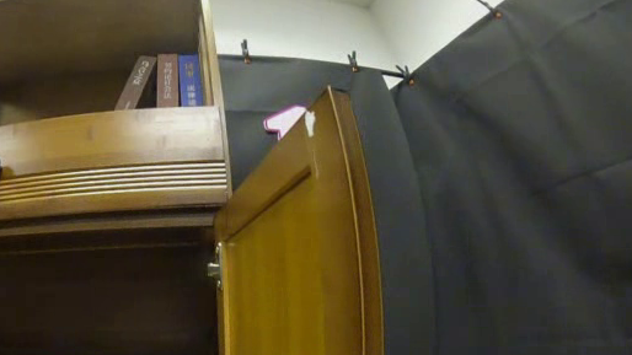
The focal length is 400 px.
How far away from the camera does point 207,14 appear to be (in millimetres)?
627

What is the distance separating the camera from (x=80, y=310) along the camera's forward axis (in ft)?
2.056

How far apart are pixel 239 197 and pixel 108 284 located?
1.691ft

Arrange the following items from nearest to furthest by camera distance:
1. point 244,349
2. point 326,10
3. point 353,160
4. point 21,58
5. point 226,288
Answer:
1. point 353,160
2. point 244,349
3. point 226,288
4. point 21,58
5. point 326,10

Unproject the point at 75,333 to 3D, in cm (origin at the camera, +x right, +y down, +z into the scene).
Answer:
(-46.3, 33.6, 60.2)

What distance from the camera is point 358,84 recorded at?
54.75 inches

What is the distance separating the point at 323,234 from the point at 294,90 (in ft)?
3.733

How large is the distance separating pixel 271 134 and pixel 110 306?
69.8cm

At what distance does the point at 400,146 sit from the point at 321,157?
44.35 inches

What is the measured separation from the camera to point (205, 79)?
2.031 ft

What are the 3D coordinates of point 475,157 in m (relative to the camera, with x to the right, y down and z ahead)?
(0.476, -0.096, 1.110)

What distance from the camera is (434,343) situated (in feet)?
3.319

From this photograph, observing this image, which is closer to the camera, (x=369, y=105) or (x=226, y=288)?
(x=226, y=288)

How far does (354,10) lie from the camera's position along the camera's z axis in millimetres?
2507

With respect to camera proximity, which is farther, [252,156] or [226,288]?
[252,156]

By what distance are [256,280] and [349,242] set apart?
15.5cm

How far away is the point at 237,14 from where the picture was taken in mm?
2153

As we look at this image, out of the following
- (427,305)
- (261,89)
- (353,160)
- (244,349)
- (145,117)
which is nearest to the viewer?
(353,160)

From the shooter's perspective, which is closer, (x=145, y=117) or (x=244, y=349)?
(x=244, y=349)

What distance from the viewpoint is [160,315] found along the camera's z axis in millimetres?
675

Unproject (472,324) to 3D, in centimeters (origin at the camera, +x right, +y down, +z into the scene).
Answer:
(45.4, 39.7, 95.2)

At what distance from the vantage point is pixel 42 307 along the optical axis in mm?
600

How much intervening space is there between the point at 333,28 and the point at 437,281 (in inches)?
72.10
